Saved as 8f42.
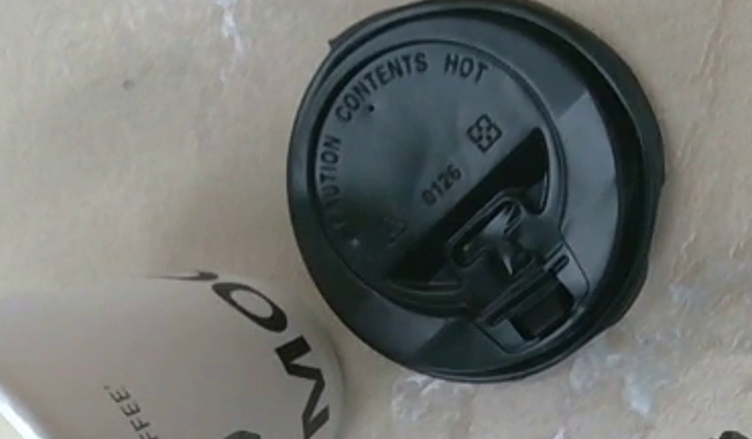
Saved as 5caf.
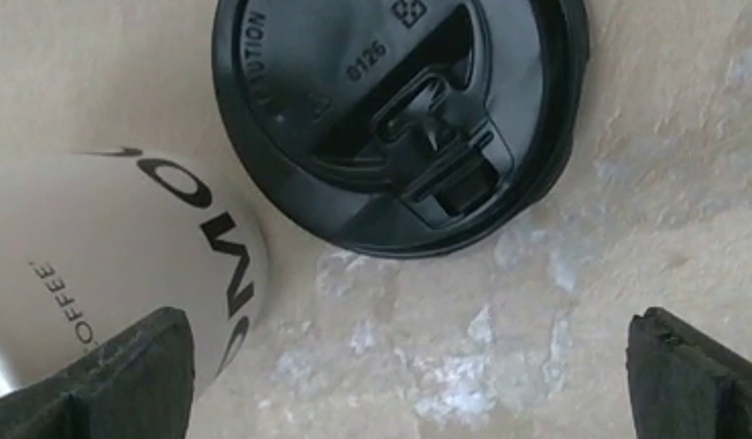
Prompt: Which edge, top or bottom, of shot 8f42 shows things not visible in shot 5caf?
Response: top

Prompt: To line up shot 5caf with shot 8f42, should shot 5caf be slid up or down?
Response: down

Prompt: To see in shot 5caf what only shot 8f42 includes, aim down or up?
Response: up

